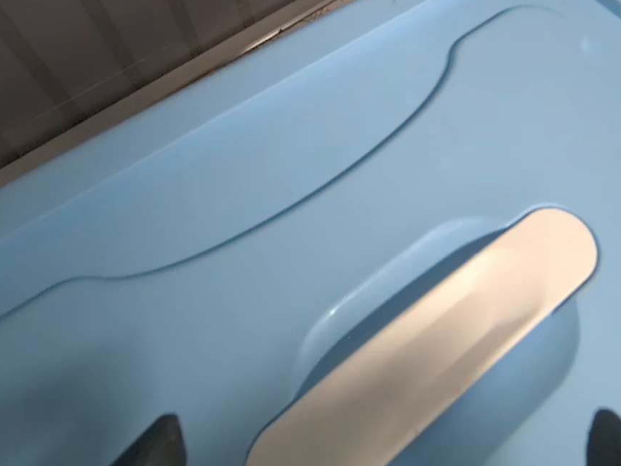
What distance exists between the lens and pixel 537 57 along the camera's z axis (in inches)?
6.63

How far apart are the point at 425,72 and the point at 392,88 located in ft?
0.05

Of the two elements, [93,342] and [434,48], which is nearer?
[93,342]

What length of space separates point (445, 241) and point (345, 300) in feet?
0.11

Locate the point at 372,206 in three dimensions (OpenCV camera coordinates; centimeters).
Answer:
(2.1, -0.8, 15.3)

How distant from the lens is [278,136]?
0.556ft

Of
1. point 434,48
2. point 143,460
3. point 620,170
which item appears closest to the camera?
point 143,460

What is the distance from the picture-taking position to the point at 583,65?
165 millimetres

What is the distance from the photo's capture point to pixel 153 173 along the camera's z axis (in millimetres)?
168

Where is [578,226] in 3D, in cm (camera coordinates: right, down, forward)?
(8.4, -0.2, 14.1)

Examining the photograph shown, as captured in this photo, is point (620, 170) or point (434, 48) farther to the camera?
point (434, 48)

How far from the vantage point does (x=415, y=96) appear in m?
0.17

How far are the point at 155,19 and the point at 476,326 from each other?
381mm

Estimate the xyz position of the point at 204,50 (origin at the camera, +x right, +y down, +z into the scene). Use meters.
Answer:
(-0.097, -0.162, 0.459)

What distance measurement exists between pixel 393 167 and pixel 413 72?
0.04 metres

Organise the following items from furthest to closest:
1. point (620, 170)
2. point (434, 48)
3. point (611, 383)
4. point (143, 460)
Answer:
point (434, 48) > point (620, 170) > point (611, 383) > point (143, 460)

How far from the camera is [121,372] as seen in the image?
0.475ft

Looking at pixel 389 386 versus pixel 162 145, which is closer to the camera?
pixel 389 386

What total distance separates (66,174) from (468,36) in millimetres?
149

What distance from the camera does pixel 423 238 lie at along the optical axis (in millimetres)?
147

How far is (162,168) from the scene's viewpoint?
0.552ft

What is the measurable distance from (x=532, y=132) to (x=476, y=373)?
0.08 m

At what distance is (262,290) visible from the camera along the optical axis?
148 millimetres
